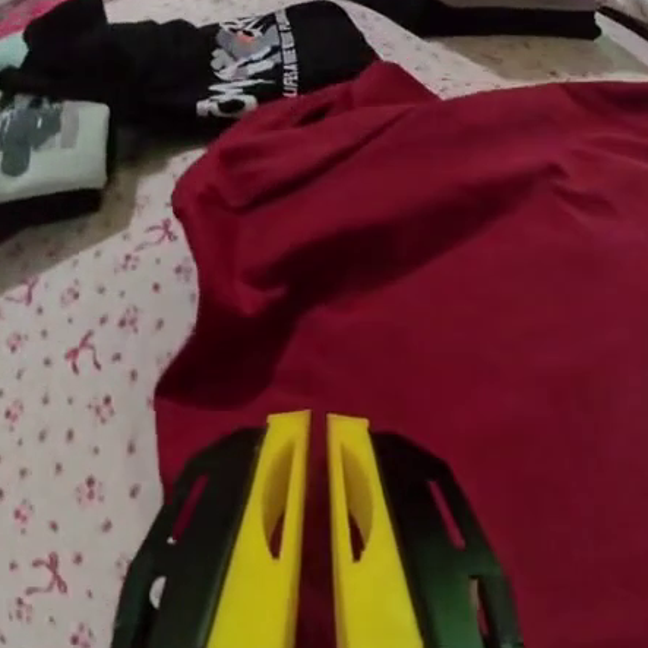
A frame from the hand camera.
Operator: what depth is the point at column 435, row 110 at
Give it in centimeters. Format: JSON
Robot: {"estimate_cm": 32.1}
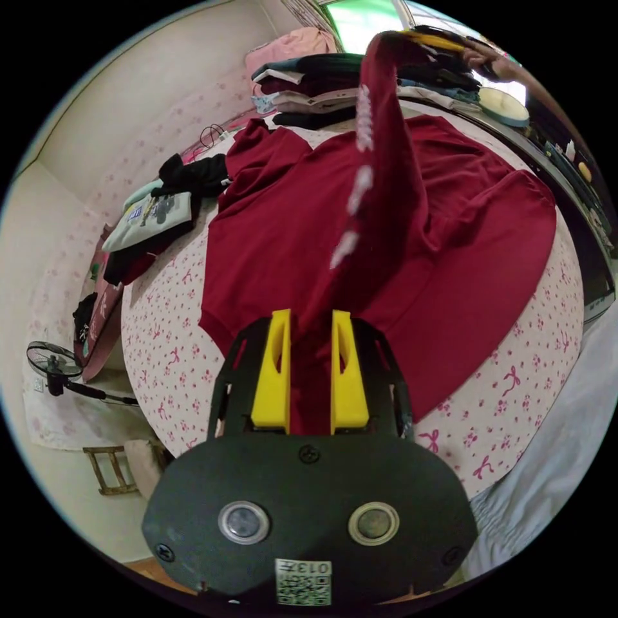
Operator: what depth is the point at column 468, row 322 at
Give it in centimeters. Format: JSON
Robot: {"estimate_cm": 15.0}
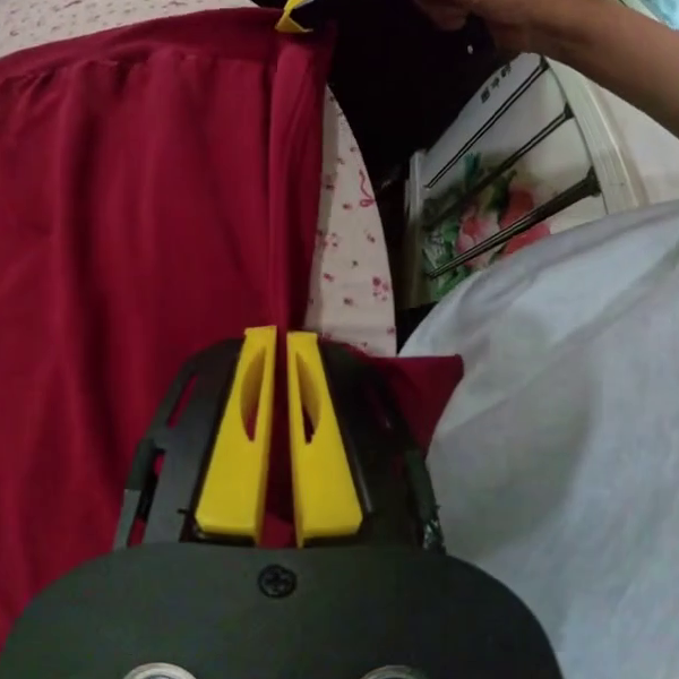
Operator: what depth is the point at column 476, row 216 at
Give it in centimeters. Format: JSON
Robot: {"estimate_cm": 78.3}
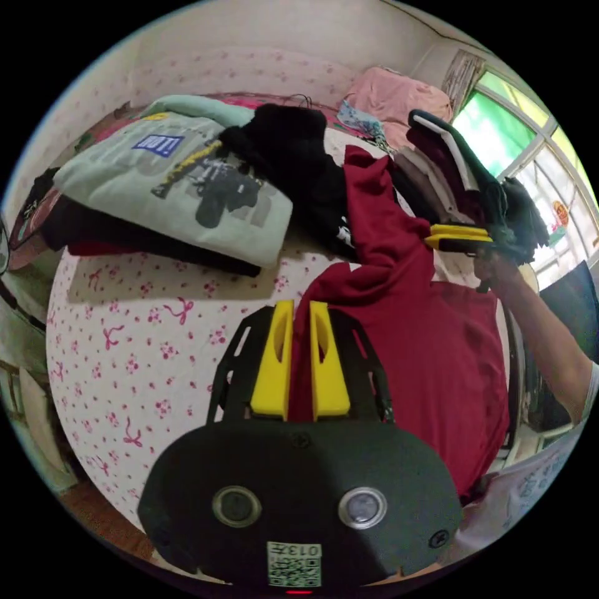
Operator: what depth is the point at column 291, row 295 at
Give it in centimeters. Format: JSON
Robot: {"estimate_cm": 20.3}
